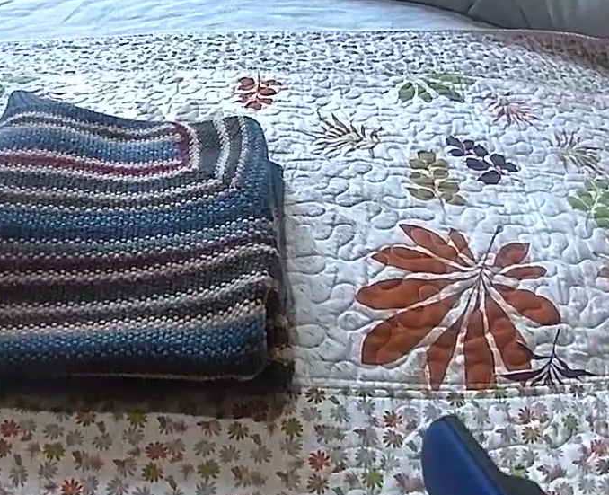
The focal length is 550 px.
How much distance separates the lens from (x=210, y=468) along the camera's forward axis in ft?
1.014

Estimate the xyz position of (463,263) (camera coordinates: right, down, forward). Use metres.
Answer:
(0.132, 0.012, 0.445)

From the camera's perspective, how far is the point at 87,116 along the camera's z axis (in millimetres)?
452

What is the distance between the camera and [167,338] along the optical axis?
0.316m

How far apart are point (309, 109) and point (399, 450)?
424mm

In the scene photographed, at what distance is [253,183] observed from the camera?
388 millimetres

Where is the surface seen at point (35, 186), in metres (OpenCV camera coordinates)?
(-0.195, -0.047, 0.371)

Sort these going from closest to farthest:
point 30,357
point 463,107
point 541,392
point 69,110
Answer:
point 30,357, point 541,392, point 69,110, point 463,107

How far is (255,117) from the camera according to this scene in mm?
611

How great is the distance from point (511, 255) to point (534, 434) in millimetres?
166

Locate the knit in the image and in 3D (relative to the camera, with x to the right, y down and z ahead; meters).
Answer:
(104, 257), at (-0.130, 0.006, 0.347)

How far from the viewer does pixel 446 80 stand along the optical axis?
708 mm

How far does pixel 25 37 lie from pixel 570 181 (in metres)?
0.888

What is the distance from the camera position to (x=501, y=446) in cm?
33.1

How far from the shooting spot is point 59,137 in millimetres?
415

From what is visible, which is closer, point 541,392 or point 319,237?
point 541,392

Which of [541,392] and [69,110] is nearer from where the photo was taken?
[541,392]

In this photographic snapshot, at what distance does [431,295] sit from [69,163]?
0.297 meters
